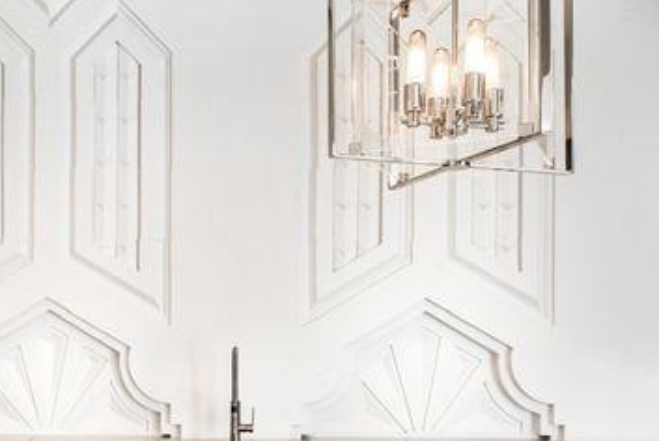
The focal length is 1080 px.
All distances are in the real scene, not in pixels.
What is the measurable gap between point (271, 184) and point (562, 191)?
3.26ft

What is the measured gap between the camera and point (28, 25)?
12.0ft

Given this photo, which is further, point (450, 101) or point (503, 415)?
point (503, 415)

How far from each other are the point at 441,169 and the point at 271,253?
5.53 feet

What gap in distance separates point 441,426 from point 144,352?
40.8 inches

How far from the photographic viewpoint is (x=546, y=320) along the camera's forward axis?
3718 millimetres

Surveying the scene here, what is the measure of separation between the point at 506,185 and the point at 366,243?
0.52 meters

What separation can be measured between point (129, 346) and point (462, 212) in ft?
4.01

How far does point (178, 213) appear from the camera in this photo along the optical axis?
12.0ft

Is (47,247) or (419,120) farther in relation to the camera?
(47,247)

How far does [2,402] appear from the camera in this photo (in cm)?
362

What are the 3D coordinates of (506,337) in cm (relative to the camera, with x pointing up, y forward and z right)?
(-39, 371, 60)

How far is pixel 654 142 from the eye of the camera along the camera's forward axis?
12.4ft

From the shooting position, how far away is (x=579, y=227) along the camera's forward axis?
12.3 ft

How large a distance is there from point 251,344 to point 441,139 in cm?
176

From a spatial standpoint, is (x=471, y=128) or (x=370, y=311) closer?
(x=471, y=128)

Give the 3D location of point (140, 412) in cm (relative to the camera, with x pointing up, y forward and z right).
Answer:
(-65, 364, -64)

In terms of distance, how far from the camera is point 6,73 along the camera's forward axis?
367cm

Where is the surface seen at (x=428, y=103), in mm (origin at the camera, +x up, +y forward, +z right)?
(209, 1939, 176)

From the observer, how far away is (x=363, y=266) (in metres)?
3.69

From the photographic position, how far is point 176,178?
3.67m
